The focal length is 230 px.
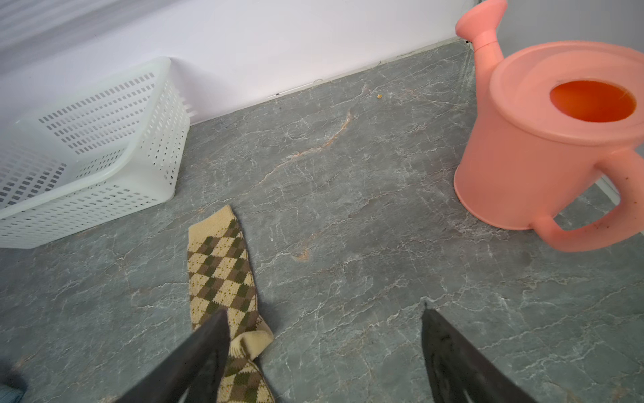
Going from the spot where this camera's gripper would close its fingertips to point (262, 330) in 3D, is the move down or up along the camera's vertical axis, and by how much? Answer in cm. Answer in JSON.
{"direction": "down", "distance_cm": 7.2}

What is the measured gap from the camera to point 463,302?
200 mm

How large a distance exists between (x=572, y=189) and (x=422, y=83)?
251mm

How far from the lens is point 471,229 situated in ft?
0.754

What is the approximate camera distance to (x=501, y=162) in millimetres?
178

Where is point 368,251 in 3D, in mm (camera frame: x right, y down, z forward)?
(49, 56, 244)

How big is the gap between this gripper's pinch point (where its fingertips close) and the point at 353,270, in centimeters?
14.8

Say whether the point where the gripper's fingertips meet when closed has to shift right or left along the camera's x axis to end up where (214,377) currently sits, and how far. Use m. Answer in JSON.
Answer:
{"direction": "left", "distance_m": 0.041}

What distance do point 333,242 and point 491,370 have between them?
0.198 m

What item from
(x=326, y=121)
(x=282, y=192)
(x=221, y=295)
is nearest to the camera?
(x=221, y=295)

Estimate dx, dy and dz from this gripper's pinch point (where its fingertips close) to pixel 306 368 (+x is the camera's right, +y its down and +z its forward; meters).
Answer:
(-0.016, 0.095, 0.109)

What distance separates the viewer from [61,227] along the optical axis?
13.86 inches

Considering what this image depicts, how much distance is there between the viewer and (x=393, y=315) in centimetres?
20.8

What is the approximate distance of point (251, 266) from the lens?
10.60 inches

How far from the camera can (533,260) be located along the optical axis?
0.667 ft

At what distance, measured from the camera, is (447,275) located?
21.4cm

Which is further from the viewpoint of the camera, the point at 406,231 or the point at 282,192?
the point at 282,192

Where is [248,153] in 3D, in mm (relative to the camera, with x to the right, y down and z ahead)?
(-124, -64, 371)

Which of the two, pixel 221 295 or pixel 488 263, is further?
pixel 221 295

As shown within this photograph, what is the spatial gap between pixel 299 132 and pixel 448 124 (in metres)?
0.218

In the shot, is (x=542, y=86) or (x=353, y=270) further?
(x=353, y=270)

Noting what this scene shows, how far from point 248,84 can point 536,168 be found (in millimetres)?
433

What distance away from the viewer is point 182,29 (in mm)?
354

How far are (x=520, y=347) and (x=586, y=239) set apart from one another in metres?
0.090

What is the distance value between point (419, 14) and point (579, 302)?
0.409 m

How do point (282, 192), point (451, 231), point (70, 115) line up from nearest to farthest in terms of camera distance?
point (451, 231), point (282, 192), point (70, 115)

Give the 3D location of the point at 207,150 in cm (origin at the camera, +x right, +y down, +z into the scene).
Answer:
(-20.7, -7.6, 40.3)
